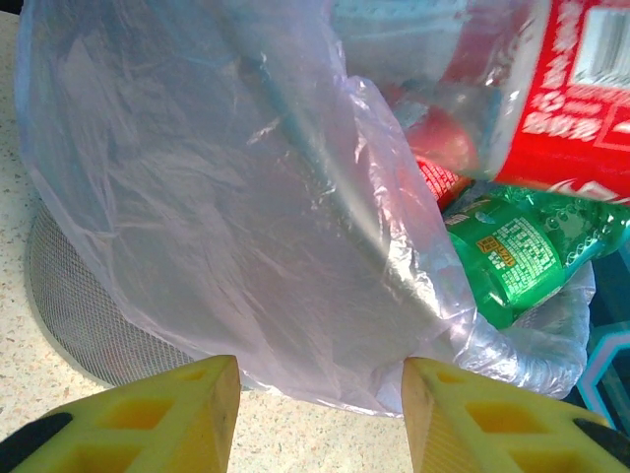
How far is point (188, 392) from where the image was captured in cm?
7.1

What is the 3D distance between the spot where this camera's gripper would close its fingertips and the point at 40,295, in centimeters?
26.3

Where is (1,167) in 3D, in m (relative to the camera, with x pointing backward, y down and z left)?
(-0.284, -0.052, 0.235)

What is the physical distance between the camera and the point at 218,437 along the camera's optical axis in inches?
3.01

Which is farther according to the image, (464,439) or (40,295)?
(40,295)

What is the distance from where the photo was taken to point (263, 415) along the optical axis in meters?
0.363

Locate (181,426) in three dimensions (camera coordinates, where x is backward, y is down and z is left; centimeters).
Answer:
(-6.0, 3.0, 2.1)

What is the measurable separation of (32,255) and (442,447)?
1.008 feet

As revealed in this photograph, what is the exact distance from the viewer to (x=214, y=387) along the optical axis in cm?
7.3

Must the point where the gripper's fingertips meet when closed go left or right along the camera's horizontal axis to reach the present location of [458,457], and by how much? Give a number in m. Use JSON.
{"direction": "right", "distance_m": 0.021}

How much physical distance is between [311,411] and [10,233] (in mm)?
317

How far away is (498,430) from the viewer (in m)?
0.069

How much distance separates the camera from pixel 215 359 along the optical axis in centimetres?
8.5

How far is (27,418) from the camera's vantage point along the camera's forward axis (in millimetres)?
242

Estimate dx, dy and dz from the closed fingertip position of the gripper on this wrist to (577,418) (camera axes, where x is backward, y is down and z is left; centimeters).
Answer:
(3.1, -0.5, -4.1)

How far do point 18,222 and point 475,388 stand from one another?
325mm

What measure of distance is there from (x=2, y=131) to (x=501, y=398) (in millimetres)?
372

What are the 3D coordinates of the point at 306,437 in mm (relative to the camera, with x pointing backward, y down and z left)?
(-389, 205, 8)

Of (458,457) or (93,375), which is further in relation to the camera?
(93,375)

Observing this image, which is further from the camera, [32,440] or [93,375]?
[93,375]

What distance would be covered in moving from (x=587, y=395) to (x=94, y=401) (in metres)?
0.536

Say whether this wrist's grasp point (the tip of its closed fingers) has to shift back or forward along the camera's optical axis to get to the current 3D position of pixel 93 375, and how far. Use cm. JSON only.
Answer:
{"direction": "forward", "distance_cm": 18.2}

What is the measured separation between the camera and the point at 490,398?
6.9 cm

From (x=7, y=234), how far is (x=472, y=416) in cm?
32.2

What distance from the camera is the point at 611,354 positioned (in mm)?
418
